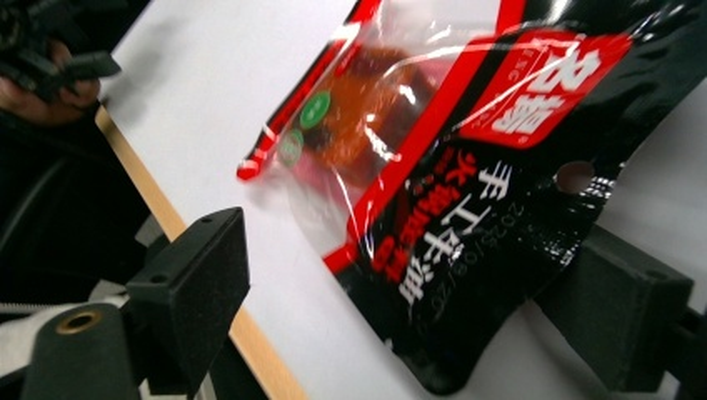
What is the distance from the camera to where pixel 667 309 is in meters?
0.061

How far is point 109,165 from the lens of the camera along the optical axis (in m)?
0.462

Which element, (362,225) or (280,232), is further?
(280,232)

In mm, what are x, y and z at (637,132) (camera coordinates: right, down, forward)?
(71, -17, 89)

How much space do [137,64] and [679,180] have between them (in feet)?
1.615

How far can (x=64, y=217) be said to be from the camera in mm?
434

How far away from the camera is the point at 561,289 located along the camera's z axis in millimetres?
78

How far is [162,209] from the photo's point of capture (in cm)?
24.7

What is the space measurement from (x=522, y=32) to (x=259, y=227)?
14.0 centimetres

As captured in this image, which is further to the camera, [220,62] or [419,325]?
[220,62]

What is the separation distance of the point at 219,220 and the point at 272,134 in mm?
107

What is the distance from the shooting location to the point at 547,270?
0.075 metres

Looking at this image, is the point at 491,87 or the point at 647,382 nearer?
the point at 647,382

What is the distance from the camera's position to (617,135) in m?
0.091

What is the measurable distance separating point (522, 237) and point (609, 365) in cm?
3.5

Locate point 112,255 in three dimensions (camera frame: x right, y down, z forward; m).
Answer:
(-0.330, 0.077, 0.494)

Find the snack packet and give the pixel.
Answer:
(451,182)

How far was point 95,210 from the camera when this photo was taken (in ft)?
1.546
